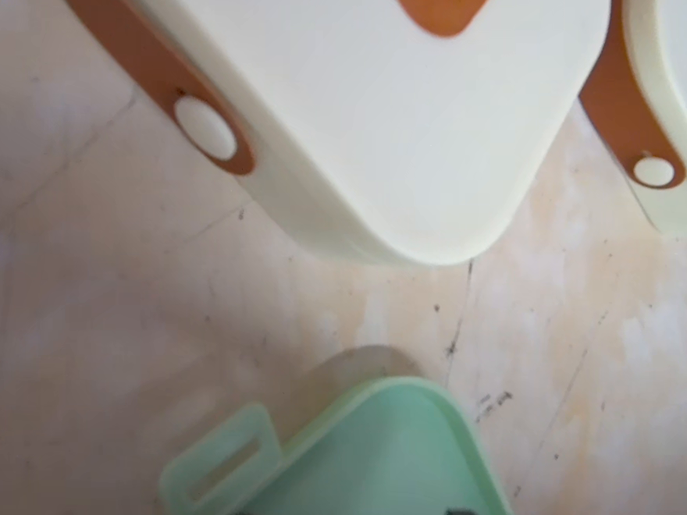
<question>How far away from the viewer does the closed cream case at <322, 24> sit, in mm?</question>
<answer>Close to 80 mm.</answer>
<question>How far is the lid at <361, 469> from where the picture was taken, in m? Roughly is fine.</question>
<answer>About 0.11 m from the camera.</answer>
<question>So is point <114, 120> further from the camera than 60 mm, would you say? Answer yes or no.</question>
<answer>Yes.</answer>
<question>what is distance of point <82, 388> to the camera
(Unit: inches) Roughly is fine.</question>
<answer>3 in from the camera.</answer>
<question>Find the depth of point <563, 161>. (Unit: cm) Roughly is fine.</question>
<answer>Roughly 16 cm.</answer>
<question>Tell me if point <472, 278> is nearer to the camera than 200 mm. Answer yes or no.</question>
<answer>Yes.</answer>
